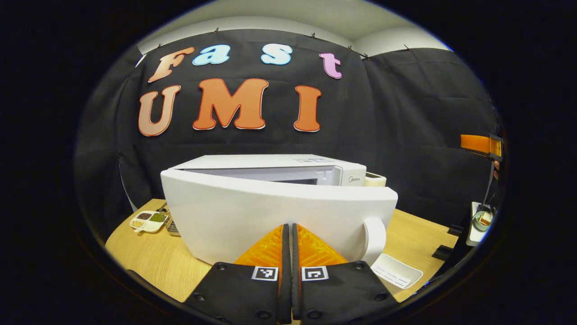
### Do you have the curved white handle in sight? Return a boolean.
true

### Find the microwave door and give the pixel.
column 270, row 216

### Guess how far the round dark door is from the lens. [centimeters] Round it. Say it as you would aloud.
round dark door not found

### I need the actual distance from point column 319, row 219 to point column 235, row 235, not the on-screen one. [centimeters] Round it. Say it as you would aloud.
twelve centimetres

